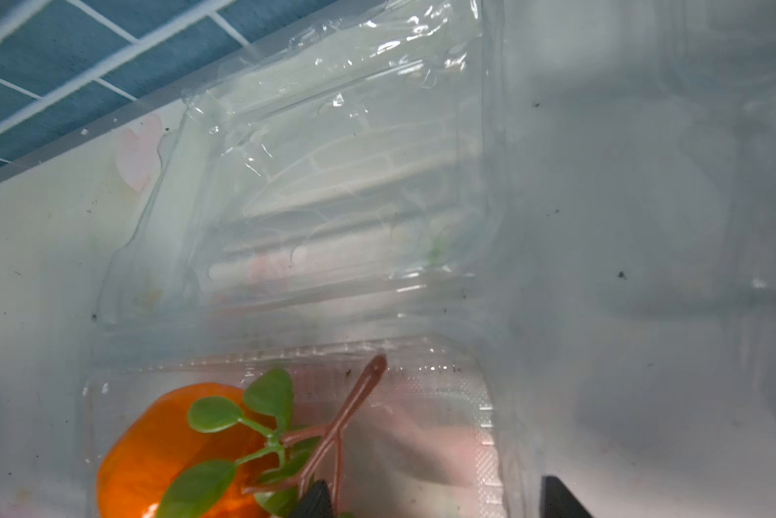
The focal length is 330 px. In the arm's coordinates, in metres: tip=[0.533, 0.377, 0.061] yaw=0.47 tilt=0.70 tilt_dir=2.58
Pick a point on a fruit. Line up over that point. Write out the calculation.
Fruit: at (160, 447)
Going straight down, the gripper lands at: (466, 453)
Error right in the picture ≈ -0.098 m
Error up in the picture ≈ 0.004 m
Picture right, in the arm's axes = (cos(yaw), sin(yaw)) = (cos(0.47), sin(0.47)) = (0.892, 0.453)
Picture up, in the arm's axes = (-sin(yaw), cos(yaw)) = (-0.453, 0.892)
Move = error right × picture right + error up × picture up = -0.098 × (0.892, 0.453) + 0.004 × (-0.453, 0.892) = (-0.089, -0.041) m
Goal = tip + move = (0.533, 0.377) + (-0.089, -0.041) = (0.444, 0.336) m
Distance to move = √((-0.089)² + (-0.041)²) = 0.098 m
Already lined up (within 0.02 m)? 0.098 ≥ 0.02, so no
